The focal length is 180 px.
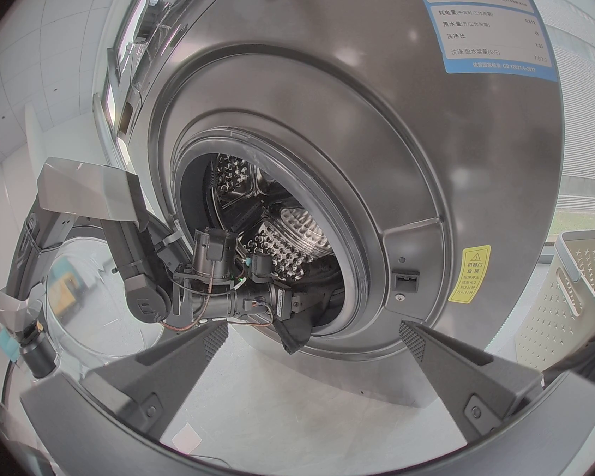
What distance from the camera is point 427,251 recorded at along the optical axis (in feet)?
0.36

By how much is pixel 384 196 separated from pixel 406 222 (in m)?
0.02

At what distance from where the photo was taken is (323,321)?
255 mm

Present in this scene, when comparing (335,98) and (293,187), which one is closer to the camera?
(335,98)

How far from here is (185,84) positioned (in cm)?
13.1

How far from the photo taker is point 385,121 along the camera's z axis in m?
0.08

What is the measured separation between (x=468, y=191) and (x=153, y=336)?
22.30 inches

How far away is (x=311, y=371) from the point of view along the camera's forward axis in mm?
417

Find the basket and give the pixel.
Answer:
(592, 277)

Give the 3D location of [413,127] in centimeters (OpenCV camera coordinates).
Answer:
(5.8, -5.6, 7.3)

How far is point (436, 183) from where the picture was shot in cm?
8.2

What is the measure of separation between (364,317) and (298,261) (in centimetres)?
39.3

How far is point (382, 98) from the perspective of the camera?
0.07 m

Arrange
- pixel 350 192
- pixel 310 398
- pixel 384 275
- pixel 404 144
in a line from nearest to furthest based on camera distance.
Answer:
pixel 404 144, pixel 350 192, pixel 384 275, pixel 310 398

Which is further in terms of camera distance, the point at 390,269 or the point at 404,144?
the point at 390,269

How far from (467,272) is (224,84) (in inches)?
9.10

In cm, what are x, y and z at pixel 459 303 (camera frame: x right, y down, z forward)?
(12.6, 5.3, 10.9)

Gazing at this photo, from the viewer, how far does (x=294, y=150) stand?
0.13 metres
